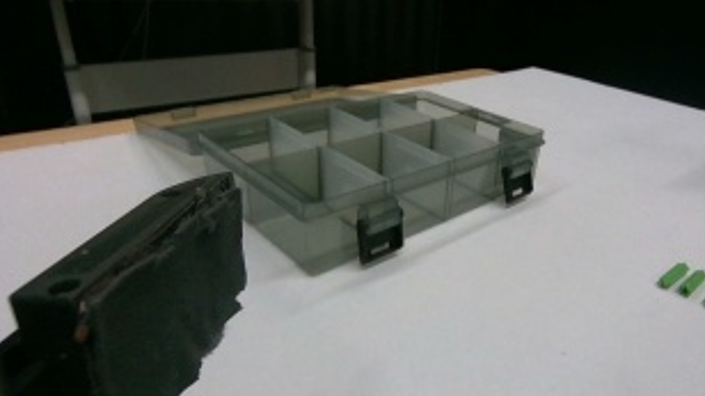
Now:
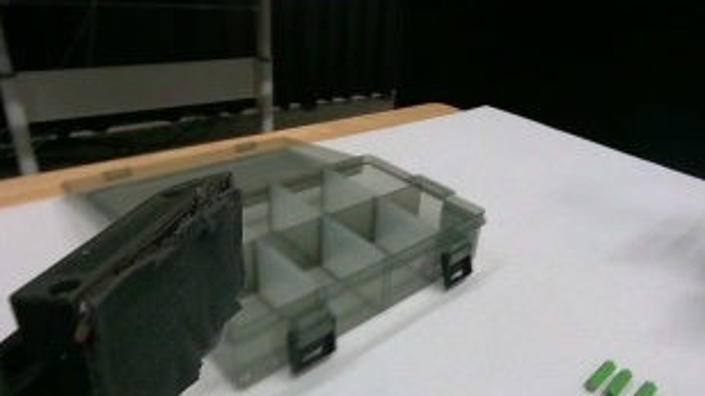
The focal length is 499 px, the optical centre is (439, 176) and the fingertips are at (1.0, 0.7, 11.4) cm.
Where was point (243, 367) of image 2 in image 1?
[313, 258]
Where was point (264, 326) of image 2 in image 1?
[335, 208]
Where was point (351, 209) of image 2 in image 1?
[410, 128]
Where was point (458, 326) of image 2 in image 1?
[523, 234]
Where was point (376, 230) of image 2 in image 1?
[435, 145]
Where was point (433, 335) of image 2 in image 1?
[498, 241]
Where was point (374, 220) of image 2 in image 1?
[433, 138]
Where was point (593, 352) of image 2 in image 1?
[663, 258]
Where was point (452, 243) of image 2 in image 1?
[513, 157]
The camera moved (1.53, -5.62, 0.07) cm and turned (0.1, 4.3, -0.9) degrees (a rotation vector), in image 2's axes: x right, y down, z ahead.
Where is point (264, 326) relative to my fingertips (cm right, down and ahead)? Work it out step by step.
Match in image 1: (335, 208)
Lens distortion: small
Corrected for the turn = (335, 208) rotated by (-0.1, -4.3, 0.9) degrees = (295, 208)
Disparity in y = 208 - 326 = -118 px
Pixels from centre = 208 - 176 = 32 px
Depth = (focal length * move down - pixels from centre * move ahead) / disparity = (499 * (-5.62) - 32 * 0.07) / (-118) = (-2804.38 - 2.24) / (-118) = -2806.62 / (-118) = 23.8 cm
Right of the camera = (x - centre x) * depth / focal length = (264 - 439) * 23.8 / 499 = -8.3 cm
Down from the camera = (y - centre y) * depth / focal length = (326 - 176) * 23.8 / 499 = 7.2 cm
Offset = (right, down, depth) - fingertips = (-8.3, 7.2, 23.8) - (1.0, 0.7, 11.4) = (-9.3, 6.5, 12.4) cm
Between the fingers? no
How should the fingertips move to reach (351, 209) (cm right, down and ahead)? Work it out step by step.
Match in image 1: (410, 128)
Lens distortion: small
Corrected for the turn = (410, 128) rotated by (-0.1, -4.3, 0.9) degrees = (373, 128)
Disparity in y = 128 - 209 = -81 px
Pixels from centre = 128 - 176 = -48 px
Depth = (focal length * move down - pixels from centre * move ahead) / disparity = (499 * (-5.62) - (-48) * 0.07) / (-81) = (-2804.38 - (-3.36)) / (-81) = -2801.02 / (-81) = 34.6 cm
Right of the camera = (x - centre x) * depth / focal length = (351 - 439) * 34.6 / 499 = -6.1 cm
Down from the camera = (y - centre y) * depth / focal length = (209 - 176) * 34.6 / 499 = 2.3 cm
Offset = (right, down, depth) - fingertips = (-6.1, 2.3, 34.6) - (1.0, 0.7, 11.4) = (-7.1, 1.6, 23.2) cm
Between the fingers? no
